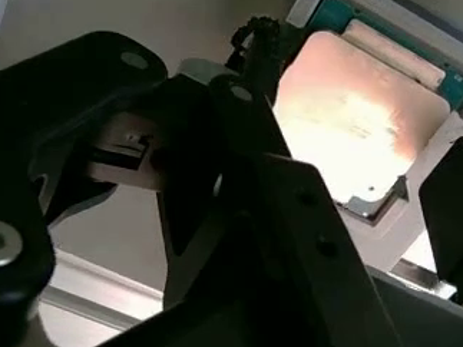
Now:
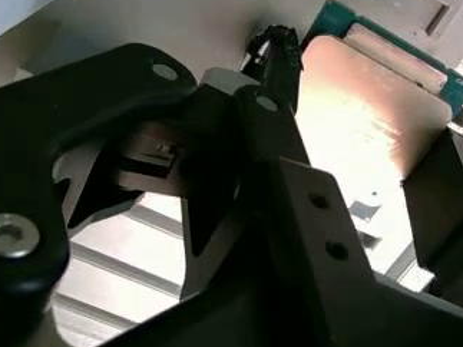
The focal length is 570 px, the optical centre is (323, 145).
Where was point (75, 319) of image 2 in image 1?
out of view
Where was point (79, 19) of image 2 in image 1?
hidden
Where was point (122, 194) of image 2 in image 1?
on the gripper
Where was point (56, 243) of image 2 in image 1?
on the gripper
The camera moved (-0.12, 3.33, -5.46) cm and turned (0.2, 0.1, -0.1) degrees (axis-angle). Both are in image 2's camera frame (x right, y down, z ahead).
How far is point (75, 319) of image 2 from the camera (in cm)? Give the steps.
Match in image 1: out of view, so can't triangulate
Estimated depth ≈ 31.8 cm
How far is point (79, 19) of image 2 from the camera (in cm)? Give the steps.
Match in image 1: hidden, so can't triangulate
Estimated depth ≈ 22.1 cm
